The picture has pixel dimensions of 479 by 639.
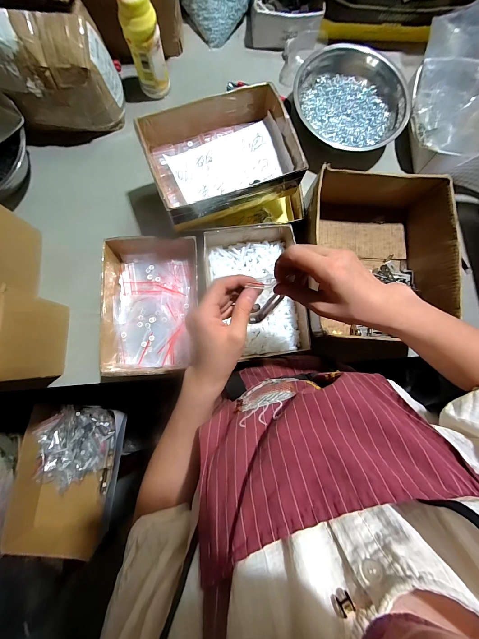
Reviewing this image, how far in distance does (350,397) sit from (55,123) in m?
0.728

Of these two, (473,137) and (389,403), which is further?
(473,137)

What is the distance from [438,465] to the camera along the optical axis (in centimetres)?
19.7

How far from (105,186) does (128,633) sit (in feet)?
2.203

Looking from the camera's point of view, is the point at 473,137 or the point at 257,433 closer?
the point at 257,433

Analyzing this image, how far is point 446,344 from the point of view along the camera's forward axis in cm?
29.4

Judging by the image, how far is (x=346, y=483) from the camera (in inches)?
7.52

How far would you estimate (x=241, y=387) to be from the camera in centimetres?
38.4

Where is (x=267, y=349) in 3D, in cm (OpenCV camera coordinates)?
(5.3, 5.8, 49.3)

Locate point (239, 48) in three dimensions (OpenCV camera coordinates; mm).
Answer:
(1, -635, 603)

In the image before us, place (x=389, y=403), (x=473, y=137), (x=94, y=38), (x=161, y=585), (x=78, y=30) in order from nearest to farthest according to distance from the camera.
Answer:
(x=161, y=585) < (x=389, y=403) < (x=78, y=30) < (x=94, y=38) < (x=473, y=137)

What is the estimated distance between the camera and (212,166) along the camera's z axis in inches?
18.71

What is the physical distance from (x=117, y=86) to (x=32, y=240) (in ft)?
1.175

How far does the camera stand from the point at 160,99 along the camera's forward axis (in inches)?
23.15

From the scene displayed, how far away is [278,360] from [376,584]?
29.0 cm

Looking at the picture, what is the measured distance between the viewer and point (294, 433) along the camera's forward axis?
0.774 feet

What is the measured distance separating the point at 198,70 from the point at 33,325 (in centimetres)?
66.8

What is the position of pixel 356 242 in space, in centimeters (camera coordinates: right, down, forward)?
(25.9, -17.0, 56.8)

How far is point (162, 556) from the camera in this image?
239 mm

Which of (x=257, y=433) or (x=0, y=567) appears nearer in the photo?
(x=257, y=433)

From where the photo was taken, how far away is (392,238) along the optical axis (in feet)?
1.891

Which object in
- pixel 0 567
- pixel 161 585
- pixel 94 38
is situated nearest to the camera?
pixel 161 585

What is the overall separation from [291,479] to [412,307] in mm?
220
